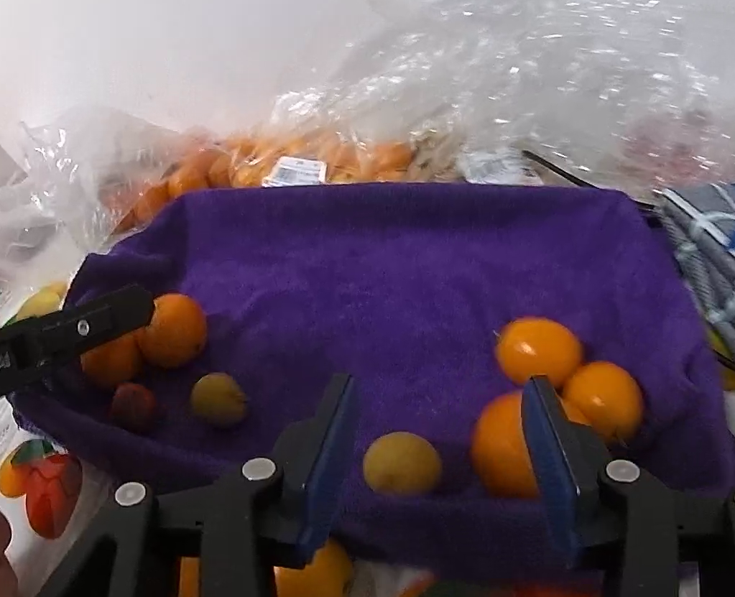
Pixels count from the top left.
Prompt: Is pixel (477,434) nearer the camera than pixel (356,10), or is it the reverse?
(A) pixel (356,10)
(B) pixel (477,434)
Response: B

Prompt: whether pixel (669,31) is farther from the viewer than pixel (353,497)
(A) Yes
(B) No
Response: A

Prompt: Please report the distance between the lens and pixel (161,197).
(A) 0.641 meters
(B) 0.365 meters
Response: B

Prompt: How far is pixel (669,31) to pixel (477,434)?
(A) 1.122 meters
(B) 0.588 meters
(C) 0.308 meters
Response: C

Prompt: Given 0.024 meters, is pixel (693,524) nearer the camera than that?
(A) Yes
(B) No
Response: B

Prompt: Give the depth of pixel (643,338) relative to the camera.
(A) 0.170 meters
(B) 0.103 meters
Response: A

